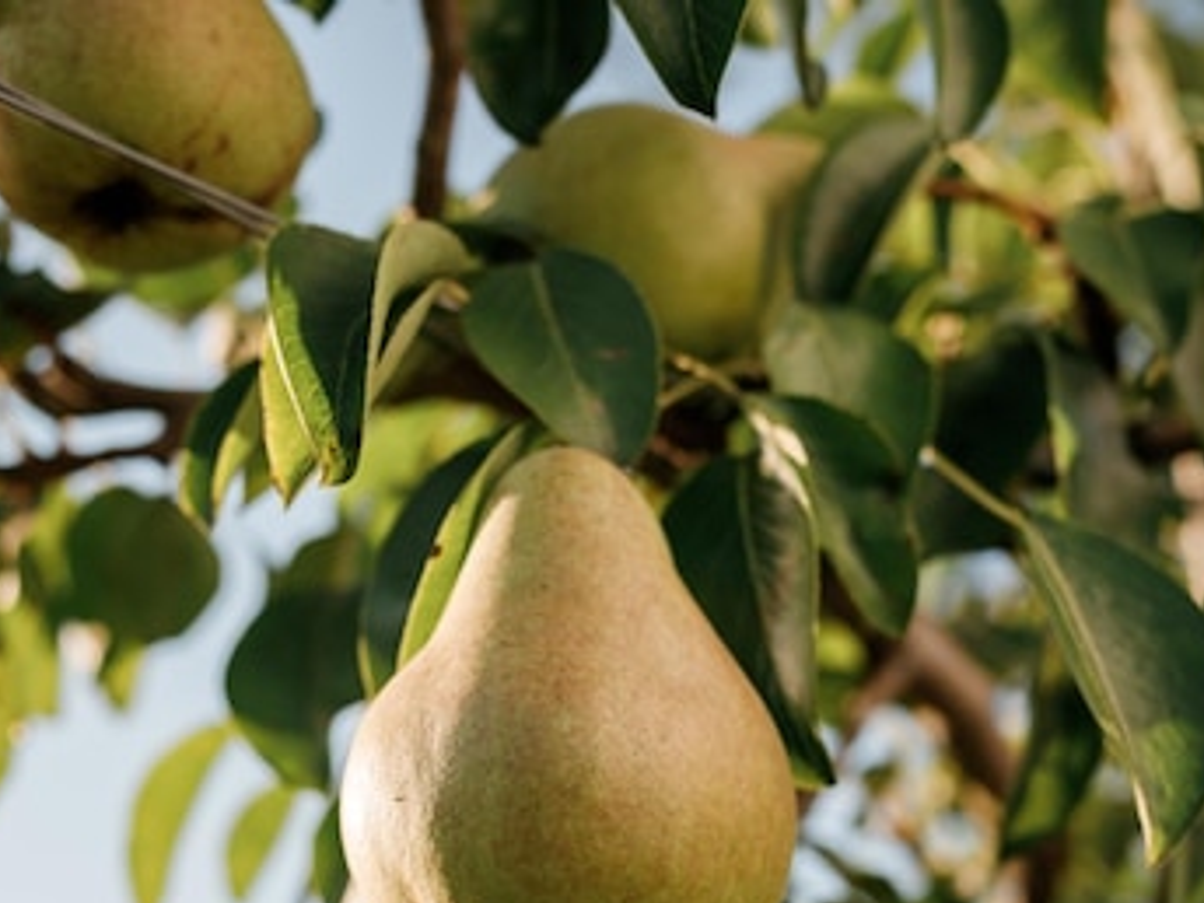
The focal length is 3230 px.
Looking at this photo, what's the depth of the green leaf seen at (x=1139, y=670)?
A. 244.9 cm
B. 117.6 cm
C. 56.5 cm
D. 510.1 cm
C. 56.5 cm

